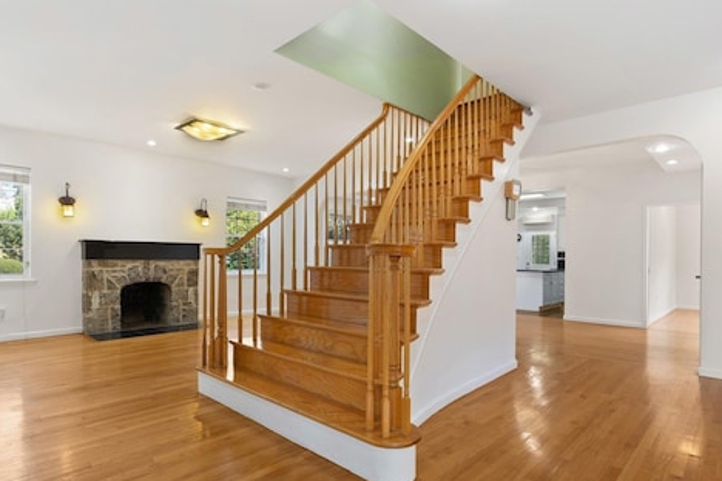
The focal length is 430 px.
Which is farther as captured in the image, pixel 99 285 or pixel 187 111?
pixel 99 285

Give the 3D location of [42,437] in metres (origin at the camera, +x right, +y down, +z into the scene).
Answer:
(-1.93, 1.19, 2.49)

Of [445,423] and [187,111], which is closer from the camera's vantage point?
[445,423]

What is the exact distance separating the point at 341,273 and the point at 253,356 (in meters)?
1.00

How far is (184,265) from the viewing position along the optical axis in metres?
6.43

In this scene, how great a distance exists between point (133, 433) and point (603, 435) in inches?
115

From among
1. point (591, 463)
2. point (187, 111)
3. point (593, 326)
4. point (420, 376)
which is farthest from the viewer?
point (593, 326)

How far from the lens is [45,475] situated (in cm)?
207

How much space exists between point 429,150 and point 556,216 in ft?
25.0

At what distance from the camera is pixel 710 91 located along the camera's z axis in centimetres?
403

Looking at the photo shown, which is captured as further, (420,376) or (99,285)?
(99,285)

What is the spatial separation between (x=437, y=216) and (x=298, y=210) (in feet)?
15.6

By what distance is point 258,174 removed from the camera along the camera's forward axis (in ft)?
25.7

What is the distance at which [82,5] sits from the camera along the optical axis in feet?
8.35

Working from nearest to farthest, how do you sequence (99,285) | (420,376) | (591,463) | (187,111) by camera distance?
(591,463) < (420,376) < (187,111) < (99,285)

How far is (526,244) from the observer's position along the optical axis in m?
11.2

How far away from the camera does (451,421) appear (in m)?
2.88

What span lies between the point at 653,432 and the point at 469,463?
1354 mm

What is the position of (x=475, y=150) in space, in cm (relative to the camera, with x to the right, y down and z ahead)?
(112, -88, 429)

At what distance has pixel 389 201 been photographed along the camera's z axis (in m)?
2.59

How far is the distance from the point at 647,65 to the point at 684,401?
8.53ft

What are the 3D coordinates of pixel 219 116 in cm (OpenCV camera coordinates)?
(-155, -135, 466)

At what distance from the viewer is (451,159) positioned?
14.0 ft
